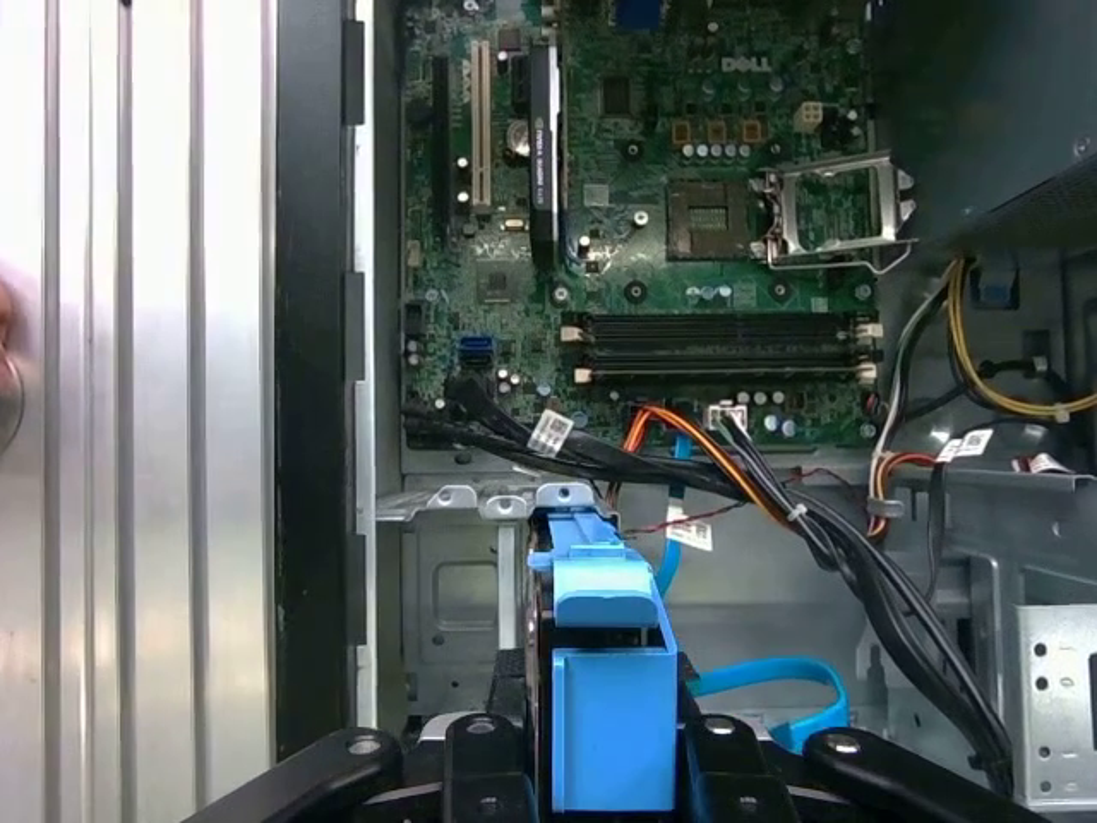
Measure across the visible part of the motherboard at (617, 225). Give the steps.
Actual span ~ 24.5 cm
Opposite edges: (405, 225), (900, 225)
Span in the image = 900 - 405 = 495 px
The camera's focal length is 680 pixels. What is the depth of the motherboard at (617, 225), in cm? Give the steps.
Distance = focal length * actual span / span in the image = 680 * 24.5 / 495 = 33.7 cm
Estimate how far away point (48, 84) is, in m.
0.375
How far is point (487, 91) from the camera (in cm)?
34.3
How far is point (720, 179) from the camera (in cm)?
35.2
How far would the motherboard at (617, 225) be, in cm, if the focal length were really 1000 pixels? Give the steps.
Distance = focal length * actual span / span in the image = 1000 * 24.5 / 495 = 49.5 cm
